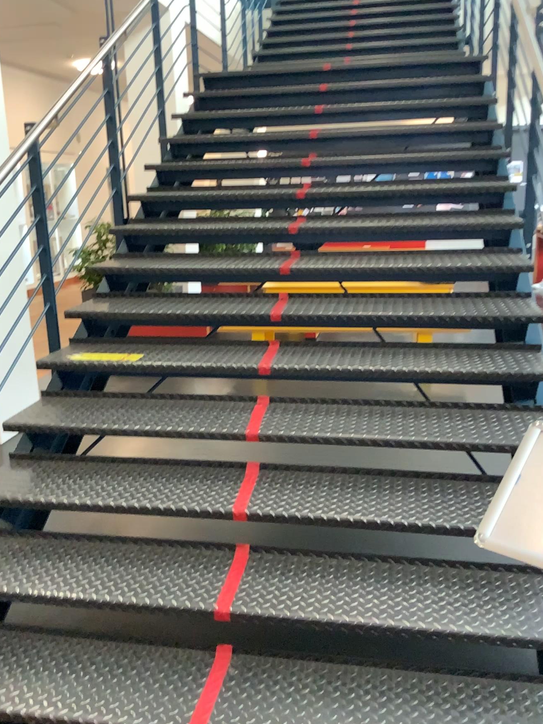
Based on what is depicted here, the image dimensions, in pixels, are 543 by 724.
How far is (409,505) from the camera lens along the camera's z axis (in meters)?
2.24

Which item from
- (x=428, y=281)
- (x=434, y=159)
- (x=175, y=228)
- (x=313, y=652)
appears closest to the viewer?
(x=313, y=652)

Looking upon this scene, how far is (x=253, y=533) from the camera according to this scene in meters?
2.29

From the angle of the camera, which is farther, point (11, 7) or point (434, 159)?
point (11, 7)

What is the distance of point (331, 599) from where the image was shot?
200 cm

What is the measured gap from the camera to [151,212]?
3.76 metres

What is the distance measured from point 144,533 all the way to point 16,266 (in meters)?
2.43

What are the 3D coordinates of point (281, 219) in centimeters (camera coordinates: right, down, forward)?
(6, -76, 351)

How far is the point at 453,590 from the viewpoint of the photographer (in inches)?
81.3

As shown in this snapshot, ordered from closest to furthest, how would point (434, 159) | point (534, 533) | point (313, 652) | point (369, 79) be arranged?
point (534, 533) < point (313, 652) < point (434, 159) < point (369, 79)

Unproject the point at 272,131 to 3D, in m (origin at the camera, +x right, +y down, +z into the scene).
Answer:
(0.01, -1.51, 4.31)

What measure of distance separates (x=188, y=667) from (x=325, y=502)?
0.67 m

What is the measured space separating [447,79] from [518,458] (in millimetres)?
3588

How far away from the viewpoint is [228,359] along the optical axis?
290 cm

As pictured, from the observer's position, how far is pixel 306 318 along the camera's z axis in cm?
297

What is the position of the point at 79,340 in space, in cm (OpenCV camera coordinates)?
(-93, -10, 323)

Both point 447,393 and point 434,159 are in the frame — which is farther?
point 434,159

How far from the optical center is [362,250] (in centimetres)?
317

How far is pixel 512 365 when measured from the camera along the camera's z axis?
8.63ft

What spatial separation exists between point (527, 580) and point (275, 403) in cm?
110

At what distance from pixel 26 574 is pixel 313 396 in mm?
1196

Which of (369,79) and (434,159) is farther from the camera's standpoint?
(369,79)

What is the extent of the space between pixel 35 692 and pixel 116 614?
31cm
